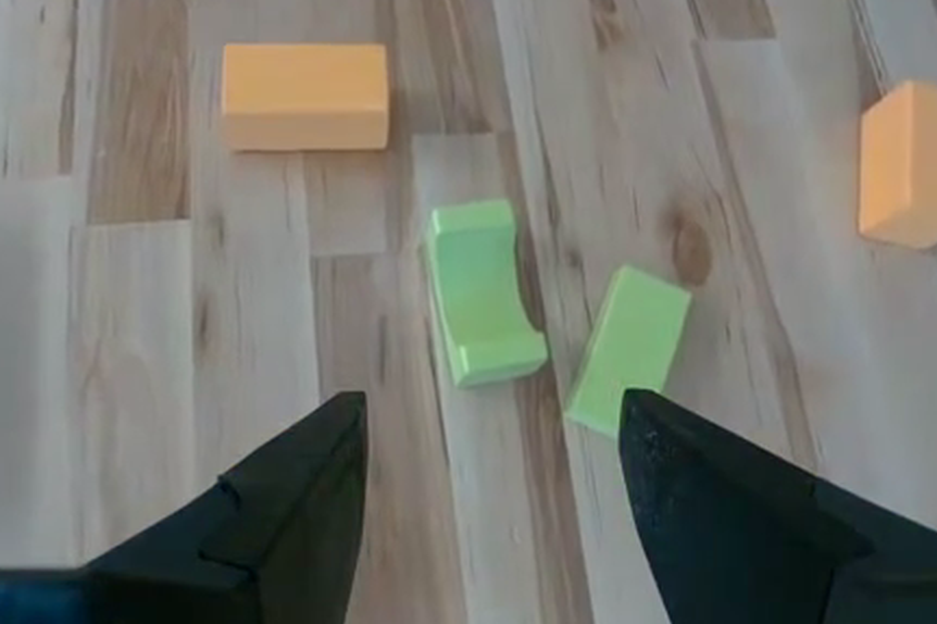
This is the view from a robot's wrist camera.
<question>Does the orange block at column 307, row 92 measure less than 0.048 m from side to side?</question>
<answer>yes</answer>
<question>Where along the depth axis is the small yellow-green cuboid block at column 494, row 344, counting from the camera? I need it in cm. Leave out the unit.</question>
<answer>23.8</answer>
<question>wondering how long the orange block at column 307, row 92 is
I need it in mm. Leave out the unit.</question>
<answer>60</answer>
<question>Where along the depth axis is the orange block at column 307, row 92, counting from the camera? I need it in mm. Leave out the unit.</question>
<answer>259</answer>
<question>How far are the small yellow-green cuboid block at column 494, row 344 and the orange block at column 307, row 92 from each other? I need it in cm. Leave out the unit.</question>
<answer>11.5</answer>
